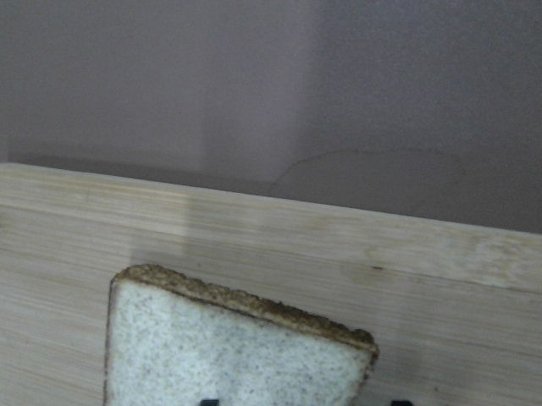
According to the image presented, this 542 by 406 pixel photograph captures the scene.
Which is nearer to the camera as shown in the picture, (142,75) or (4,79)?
(142,75)

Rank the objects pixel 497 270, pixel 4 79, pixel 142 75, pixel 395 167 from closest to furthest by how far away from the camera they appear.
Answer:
pixel 497 270, pixel 395 167, pixel 142 75, pixel 4 79

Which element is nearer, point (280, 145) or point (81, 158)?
point (280, 145)

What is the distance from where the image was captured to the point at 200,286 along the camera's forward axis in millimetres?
160

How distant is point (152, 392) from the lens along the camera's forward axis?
0.542 ft

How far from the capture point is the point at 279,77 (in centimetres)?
16.5

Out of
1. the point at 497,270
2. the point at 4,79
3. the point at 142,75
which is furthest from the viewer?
the point at 4,79

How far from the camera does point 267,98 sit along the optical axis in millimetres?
168

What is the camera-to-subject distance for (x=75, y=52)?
189 millimetres

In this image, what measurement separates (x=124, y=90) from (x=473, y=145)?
6.05 inches

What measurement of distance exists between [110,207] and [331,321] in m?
0.108

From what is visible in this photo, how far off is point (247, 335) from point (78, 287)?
3.60 inches

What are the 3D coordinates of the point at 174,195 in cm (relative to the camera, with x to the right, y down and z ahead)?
(-4.1, -0.3, 16.7)

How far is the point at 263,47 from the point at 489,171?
0.103 metres

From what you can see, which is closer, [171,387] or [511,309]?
[511,309]

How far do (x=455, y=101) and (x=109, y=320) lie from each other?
0.164 m

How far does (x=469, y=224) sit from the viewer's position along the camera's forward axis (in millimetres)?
153

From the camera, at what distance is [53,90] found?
195mm

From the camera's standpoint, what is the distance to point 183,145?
181 millimetres

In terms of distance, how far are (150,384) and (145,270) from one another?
4.8cm

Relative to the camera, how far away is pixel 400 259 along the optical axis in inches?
5.72

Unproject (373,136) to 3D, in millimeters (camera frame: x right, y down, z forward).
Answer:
(41, -26, 158)

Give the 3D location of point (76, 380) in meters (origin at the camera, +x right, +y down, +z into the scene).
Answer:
(-0.098, 0.089, 0.195)
